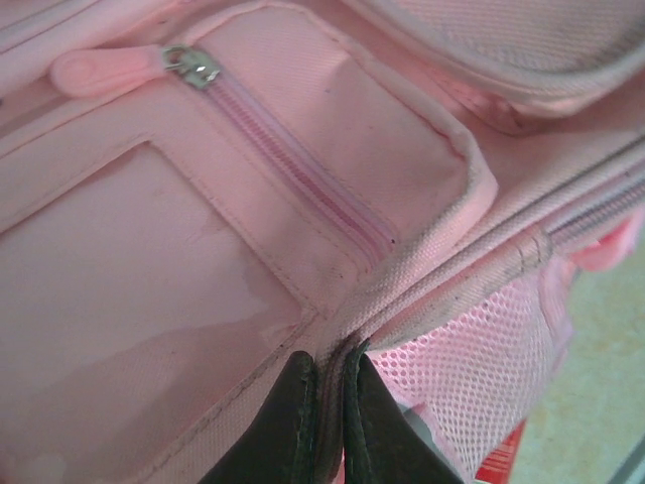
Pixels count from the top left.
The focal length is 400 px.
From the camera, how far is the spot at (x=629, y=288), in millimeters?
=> 300 mm
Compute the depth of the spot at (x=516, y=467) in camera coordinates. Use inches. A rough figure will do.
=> 10 in
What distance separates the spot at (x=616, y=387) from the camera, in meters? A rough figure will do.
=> 0.29 m
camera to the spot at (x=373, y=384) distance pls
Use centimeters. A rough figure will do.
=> 8 cm
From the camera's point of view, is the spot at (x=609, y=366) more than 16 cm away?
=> yes
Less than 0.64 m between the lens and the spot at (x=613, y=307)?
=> yes
